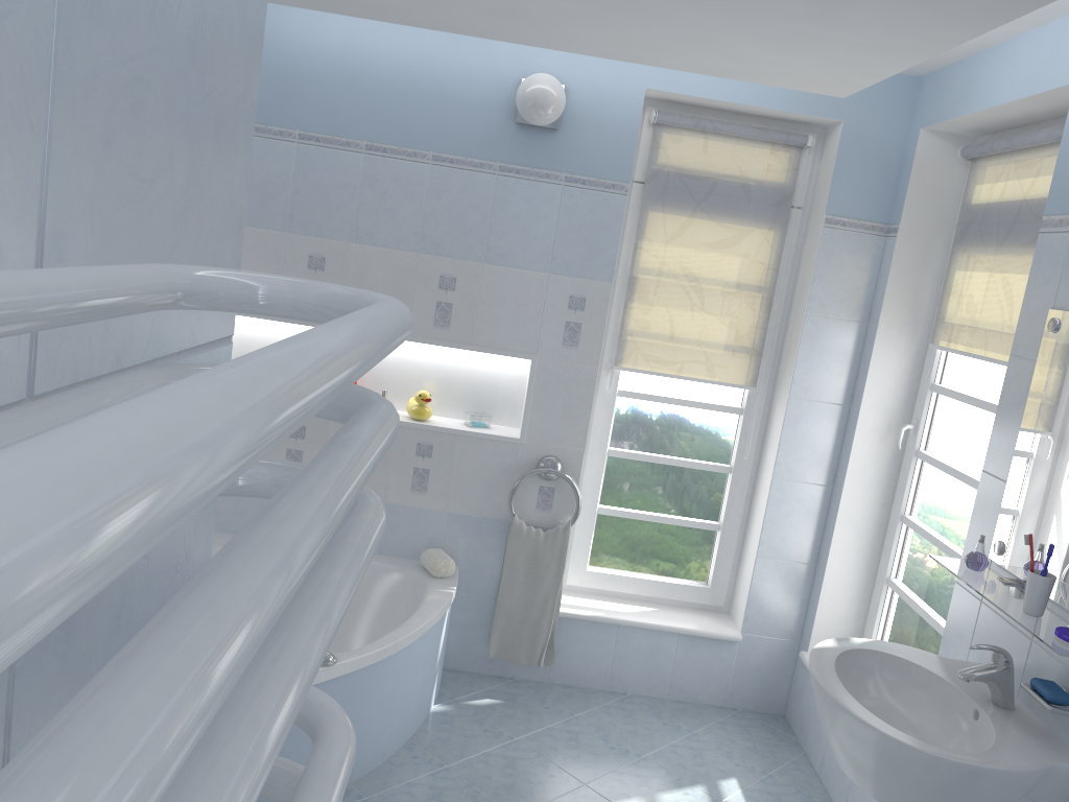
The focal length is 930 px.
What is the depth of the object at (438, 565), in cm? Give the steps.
Opposite edges: (425, 550), (451, 576)
Physical size ≈ 14.5 cm
Size in the image = √((451 − 425)² + (576 − 550)²) = 37 px
Depth = focal length × physical size ÷ size in the image = 930 × 14.5 ÷ 37 = 364.5 cm
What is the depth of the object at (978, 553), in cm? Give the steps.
Opposite edges: (980, 536), (985, 570)
Physical size ≈ 8.9 cm
Size in the image = √((985 − 980)² + (570 − 536)²) = 34 px
Depth = focal length × physical size ÷ size in the image = 930 × 8.9 ÷ 34 = 243.4 cm
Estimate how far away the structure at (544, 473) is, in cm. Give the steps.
Opposite edges: (509, 497), (580, 497)
Physical size ≈ 28.2 cm
Size in the image = 580 − 509 = 71 px
Depth = focal length × physical size ÷ size in the image = 930 × 28.2 ÷ 71 = 369.4 cm
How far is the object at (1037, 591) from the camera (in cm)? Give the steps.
Opposite edges: (1037, 571), (1037, 617)
Physical size ≈ 10.5 cm
Size in the image = 617 − 571 = 46 px
Depth = focal length × physical size ÷ size in the image = 930 × 10.5 ÷ 46 = 212.3 cm
